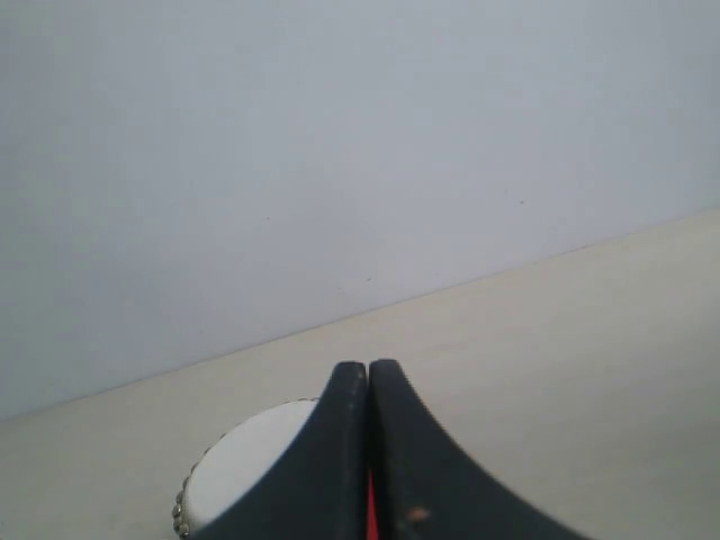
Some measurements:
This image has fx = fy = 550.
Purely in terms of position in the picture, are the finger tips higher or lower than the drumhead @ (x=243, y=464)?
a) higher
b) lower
a
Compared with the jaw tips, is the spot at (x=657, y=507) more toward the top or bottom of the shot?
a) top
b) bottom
b
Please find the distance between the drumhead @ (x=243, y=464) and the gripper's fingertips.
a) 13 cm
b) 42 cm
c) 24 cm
c
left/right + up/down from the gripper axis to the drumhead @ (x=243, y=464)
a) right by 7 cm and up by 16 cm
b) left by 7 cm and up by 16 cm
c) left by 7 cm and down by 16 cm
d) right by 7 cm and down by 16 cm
c
